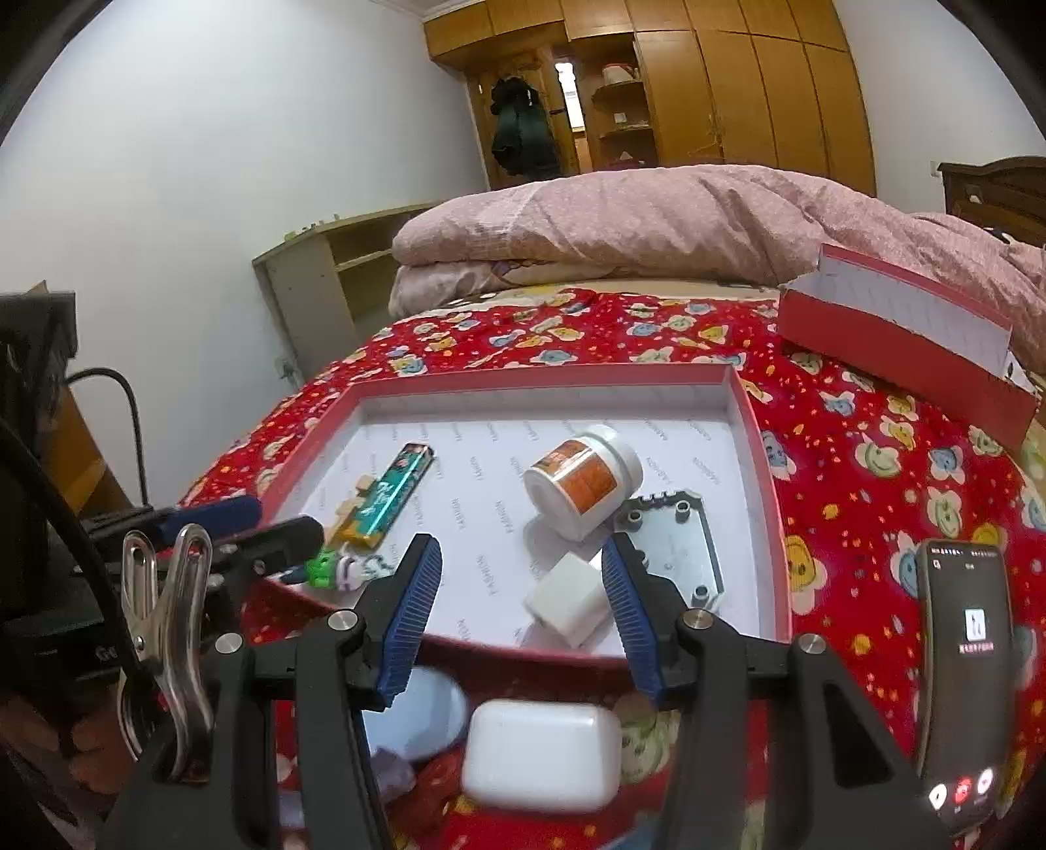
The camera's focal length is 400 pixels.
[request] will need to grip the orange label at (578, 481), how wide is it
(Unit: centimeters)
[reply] I'd put it at 3.0 cm.
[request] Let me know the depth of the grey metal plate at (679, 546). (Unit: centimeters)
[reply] Around 16.9 cm.
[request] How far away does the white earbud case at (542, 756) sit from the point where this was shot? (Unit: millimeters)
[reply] Maybe 104 mm.
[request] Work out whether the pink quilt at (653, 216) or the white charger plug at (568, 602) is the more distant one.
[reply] It would be the pink quilt.
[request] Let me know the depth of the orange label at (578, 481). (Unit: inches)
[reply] 6.6 in from the camera.
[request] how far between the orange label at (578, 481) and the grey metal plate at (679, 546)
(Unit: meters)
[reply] Straight line: 0.057 m.
